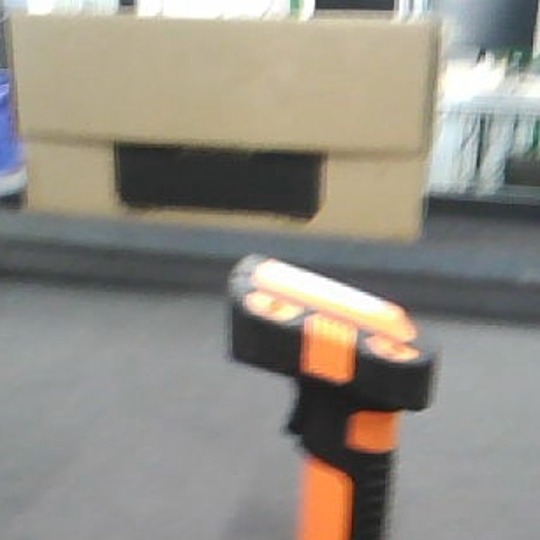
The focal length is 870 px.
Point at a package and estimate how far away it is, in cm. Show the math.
Pixel: (254, 124)
Edges: (18, 103), (430, 131)
Size in pixels = sqrt((430 - 18)^2 + (131 - 103)^2) = 413 px
Real size: about 49.0 cm
Depth = focal length * real size / size in pixels = 870 * 49.0 / 413 = 103.2 cm
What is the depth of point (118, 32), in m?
0.995
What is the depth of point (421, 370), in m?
0.395
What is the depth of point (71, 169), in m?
1.069
